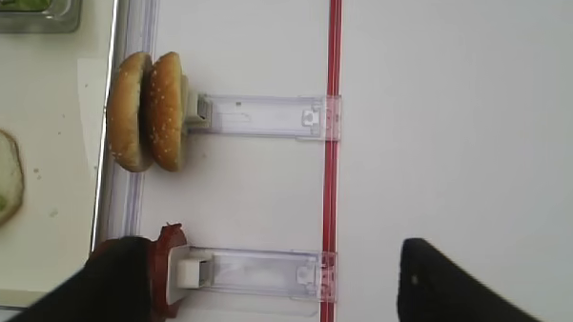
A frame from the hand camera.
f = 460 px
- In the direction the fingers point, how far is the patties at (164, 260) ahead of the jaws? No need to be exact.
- about 17 cm
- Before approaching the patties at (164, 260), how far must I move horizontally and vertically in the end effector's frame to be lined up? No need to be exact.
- 7 cm to the left, 12 cm down
